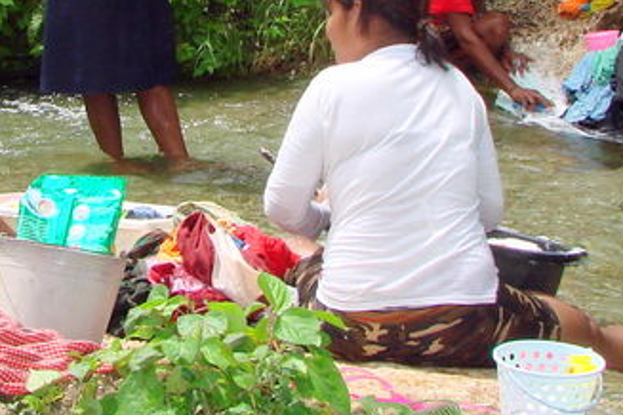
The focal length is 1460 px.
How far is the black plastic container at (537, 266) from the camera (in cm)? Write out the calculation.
Endpoints: (488, 236), (585, 258)
True size ≈ 28.6 cm
Apparent size = √((585 - 488)² + (258 - 236)²) = 99 px
Distance = focal length × true size / apparent size = 1460 × 28.6 / 99 = 421.8 cm
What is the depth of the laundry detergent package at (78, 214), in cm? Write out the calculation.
Endpoints: (17, 214), (122, 214)
True size ≈ 26.6 cm
Apparent size = 122 - 17 = 105 px
Distance = focal length × true size / apparent size = 1460 × 26.6 / 105 = 369.9 cm
